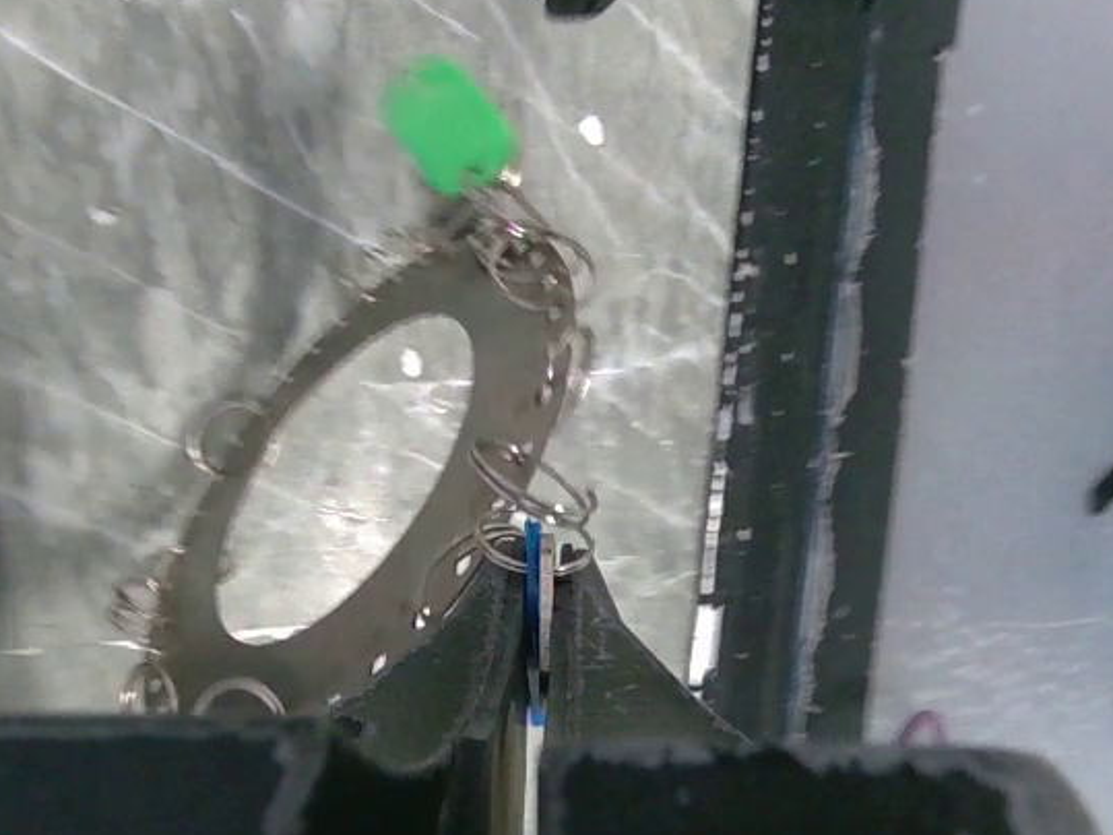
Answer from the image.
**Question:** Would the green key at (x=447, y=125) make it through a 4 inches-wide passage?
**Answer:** Yes.

